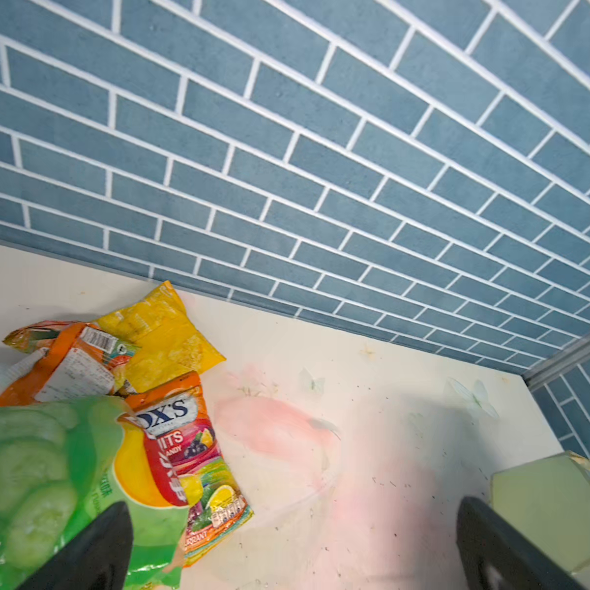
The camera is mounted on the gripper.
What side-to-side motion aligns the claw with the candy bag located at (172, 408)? 123 mm left
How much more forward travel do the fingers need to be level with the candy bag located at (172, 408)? 214 mm
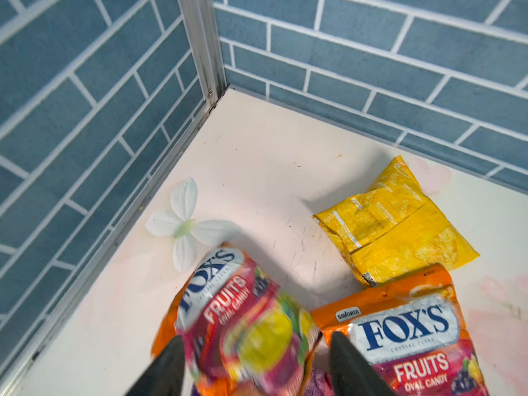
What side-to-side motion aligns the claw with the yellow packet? 141 mm right
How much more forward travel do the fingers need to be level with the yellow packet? 137 mm
